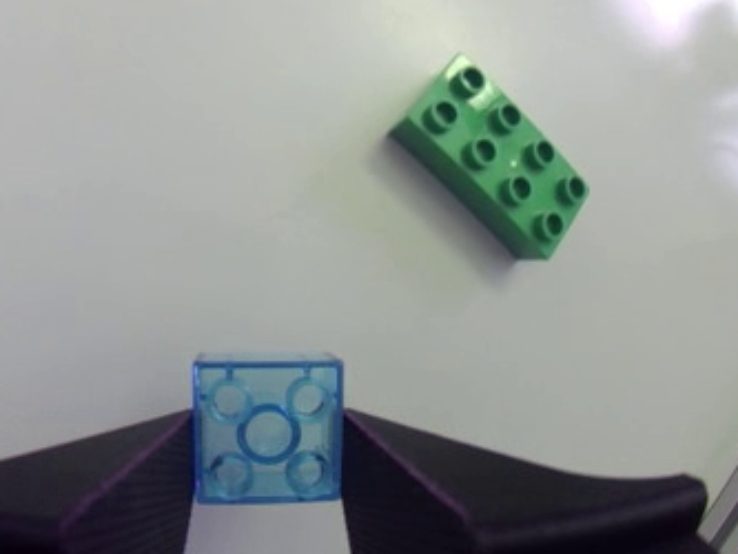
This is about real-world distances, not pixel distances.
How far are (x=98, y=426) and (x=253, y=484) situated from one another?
2.73 inches

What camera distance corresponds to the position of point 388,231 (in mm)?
160

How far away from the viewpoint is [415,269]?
16.2cm

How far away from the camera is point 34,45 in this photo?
4.99 inches

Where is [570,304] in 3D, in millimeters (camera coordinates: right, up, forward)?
(77, -10, 180)

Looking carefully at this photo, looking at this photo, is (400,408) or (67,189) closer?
(67,189)

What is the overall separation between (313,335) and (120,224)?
0.068m

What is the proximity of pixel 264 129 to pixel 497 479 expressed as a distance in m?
0.123

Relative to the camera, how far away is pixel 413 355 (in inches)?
6.41

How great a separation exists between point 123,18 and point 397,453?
152 mm

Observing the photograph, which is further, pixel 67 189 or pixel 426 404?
pixel 426 404

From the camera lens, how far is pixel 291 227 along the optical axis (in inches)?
5.96

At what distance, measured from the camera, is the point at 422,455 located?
7.4cm

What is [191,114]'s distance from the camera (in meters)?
0.142

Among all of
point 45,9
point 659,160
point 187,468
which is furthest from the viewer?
point 659,160

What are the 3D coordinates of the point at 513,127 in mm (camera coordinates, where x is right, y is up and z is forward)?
(46, 45, 147)

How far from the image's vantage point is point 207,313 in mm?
145
